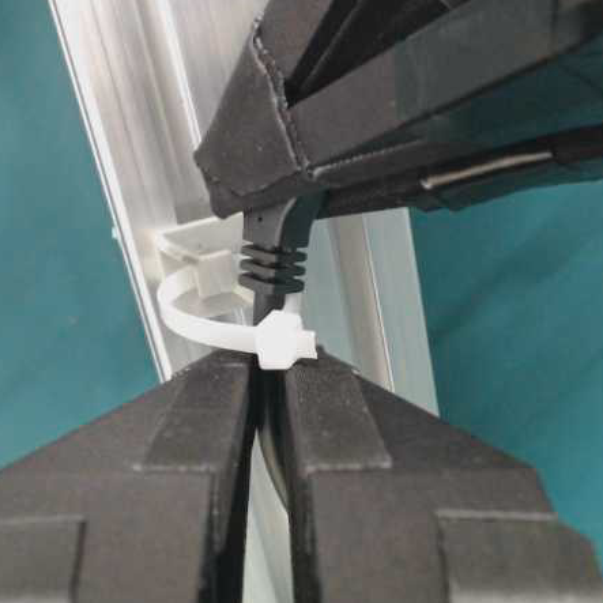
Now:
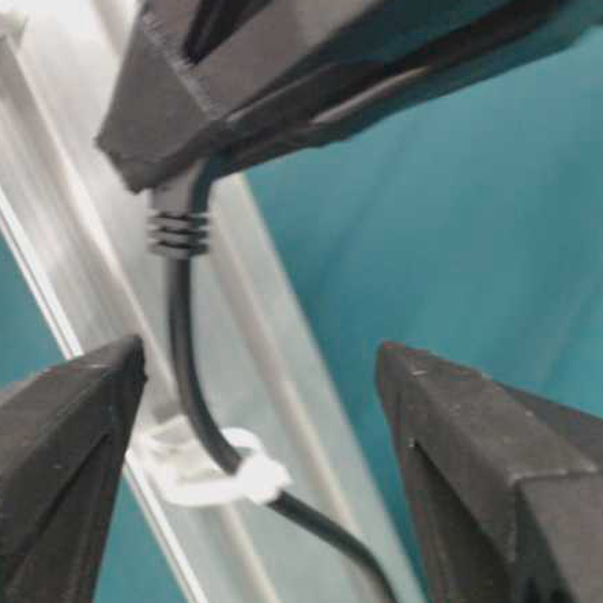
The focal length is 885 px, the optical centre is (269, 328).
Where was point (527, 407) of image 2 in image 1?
on the gripper
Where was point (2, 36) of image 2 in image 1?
out of view
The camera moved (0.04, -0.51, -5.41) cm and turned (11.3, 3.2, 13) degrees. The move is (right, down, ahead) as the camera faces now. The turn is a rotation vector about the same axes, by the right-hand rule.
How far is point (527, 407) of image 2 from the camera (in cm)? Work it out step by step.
In image 1: it moves with the camera, so can't triangulate
Depth by eye ≈ 10.8 cm
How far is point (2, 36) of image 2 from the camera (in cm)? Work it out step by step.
In image 1: out of view, so can't triangulate
Depth by eye ≈ 20.3 cm
